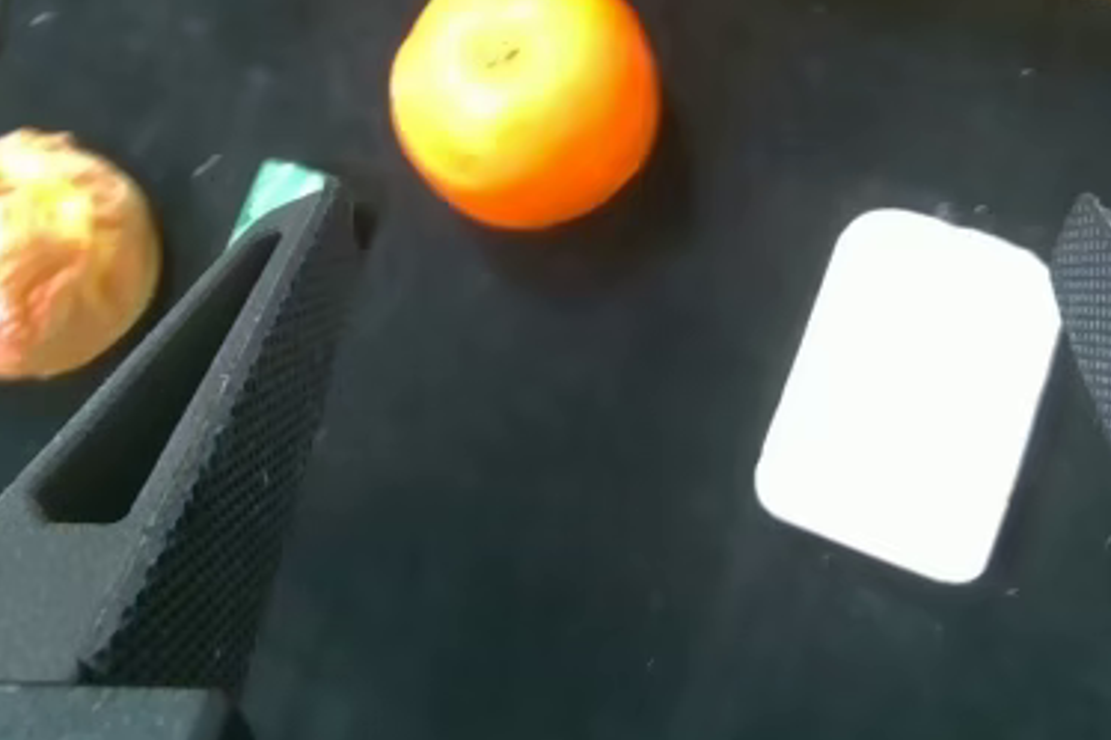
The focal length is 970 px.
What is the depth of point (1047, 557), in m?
0.238
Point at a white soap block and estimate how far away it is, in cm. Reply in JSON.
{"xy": [925, 352], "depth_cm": 25.0}
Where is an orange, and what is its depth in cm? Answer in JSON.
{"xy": [524, 84], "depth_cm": 25.0}
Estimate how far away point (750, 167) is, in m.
0.284
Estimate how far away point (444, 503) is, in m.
0.276
